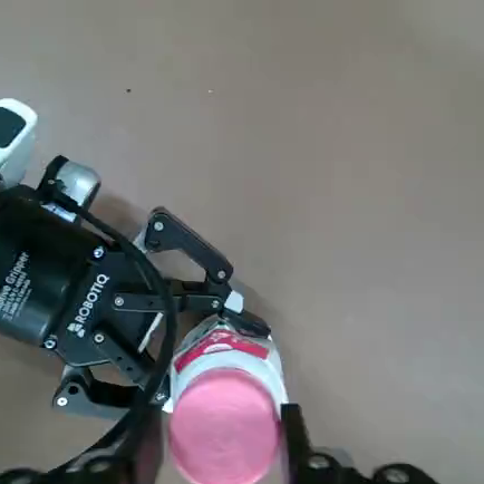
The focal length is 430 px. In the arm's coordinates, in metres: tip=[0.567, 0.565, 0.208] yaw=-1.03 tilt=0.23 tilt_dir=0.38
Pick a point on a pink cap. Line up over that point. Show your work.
Pink cap: pixel (224, 433)
Spot straight below the gripper: (222, 420)
Error right in the image ≈ 0.001 m
Error up in the image ≈ -0.004 m
Image right, in the arm's axes = (cos(yaw), sin(yaw)) = (cos(-1.03), sin(-1.03)) = (0.515, -0.857)
Image up, in the arm's axes = (-sin(yaw), cos(yaw)) = (0.857, 0.515)
Move = error right × image right + error up × image up = 0.001 × (0.515, -0.857) + (-0.004) × (0.857, 0.515) = (-0.003, -0.003) m
New position = tip + move = (0.567, 0.565) + (-0.003, -0.003) = (0.564, 0.562) m
Distance to move = √((-0.003)² + (-0.003)²) = 0.004 m
Lined up already (within 0.02 m)? 0.004 < 0.02, so yes
